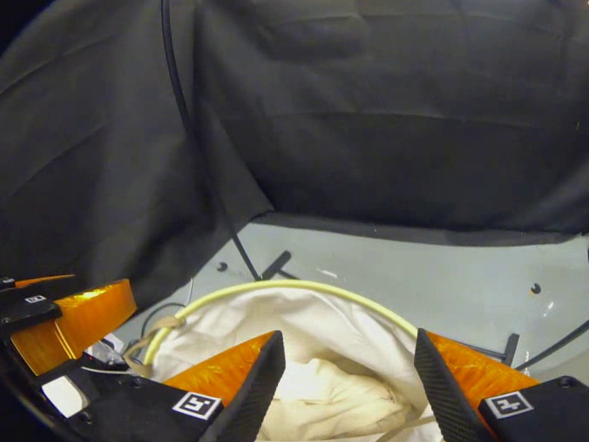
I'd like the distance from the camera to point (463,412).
roughly 2.4 inches
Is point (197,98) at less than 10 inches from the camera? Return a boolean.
false
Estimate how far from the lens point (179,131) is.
roughly 34.2 inches
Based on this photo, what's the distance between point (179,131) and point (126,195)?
roughly 12.3 inches
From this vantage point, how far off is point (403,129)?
roughly 26.9 inches
